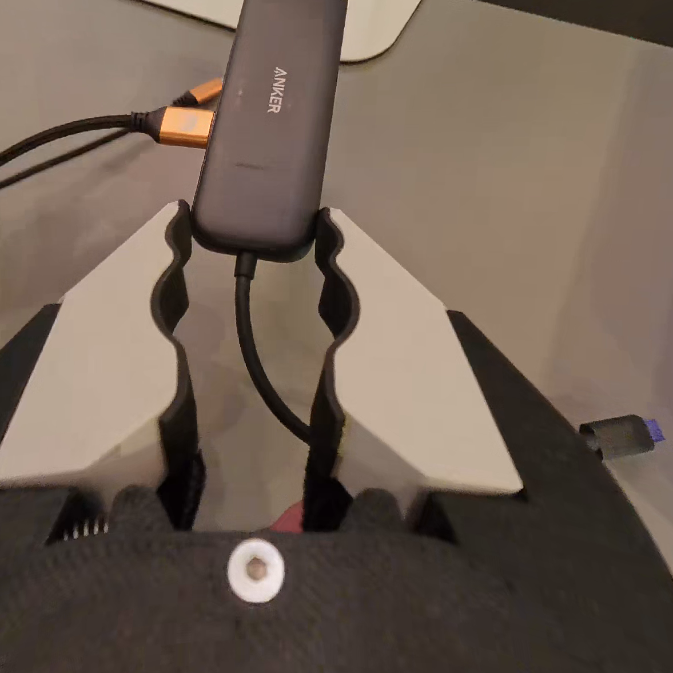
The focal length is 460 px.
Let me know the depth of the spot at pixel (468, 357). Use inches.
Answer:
about 3.5 inches
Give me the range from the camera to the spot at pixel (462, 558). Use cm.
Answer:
about 6.0 centimeters
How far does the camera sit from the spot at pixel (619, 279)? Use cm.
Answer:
about 22.8 centimeters
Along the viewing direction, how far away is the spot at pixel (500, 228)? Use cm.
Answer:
about 23.3 centimeters
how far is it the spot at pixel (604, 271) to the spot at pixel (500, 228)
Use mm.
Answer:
about 46 millimeters
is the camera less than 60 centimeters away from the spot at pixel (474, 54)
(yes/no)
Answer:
yes
